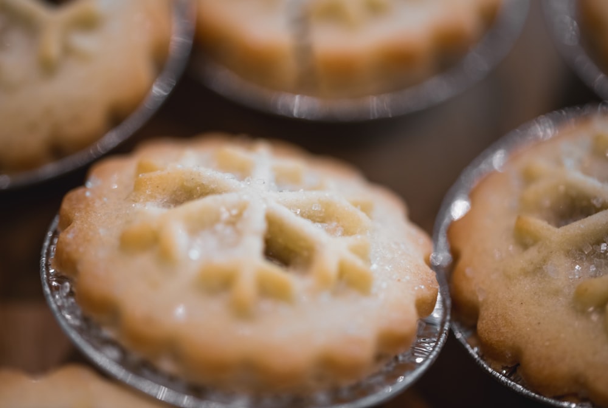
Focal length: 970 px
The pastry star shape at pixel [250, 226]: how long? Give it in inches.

1.6 inches.

